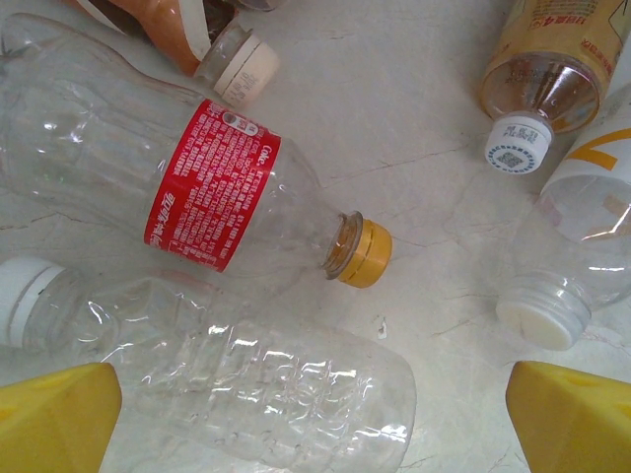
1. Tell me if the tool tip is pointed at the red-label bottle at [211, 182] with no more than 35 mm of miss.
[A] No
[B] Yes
A
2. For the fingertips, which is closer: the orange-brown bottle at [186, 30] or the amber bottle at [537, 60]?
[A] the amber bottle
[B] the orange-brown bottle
B
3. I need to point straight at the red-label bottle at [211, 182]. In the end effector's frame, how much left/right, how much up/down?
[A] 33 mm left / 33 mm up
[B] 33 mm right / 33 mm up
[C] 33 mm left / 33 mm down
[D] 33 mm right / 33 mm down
A
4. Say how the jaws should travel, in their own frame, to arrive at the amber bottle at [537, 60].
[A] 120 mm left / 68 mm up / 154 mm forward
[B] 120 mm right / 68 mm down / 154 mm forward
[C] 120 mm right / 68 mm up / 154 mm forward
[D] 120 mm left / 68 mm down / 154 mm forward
C
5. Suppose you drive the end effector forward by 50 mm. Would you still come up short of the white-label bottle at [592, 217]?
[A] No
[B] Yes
B
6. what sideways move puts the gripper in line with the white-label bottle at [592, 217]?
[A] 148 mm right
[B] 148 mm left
A
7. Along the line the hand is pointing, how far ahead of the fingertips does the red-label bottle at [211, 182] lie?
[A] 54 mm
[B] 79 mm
A
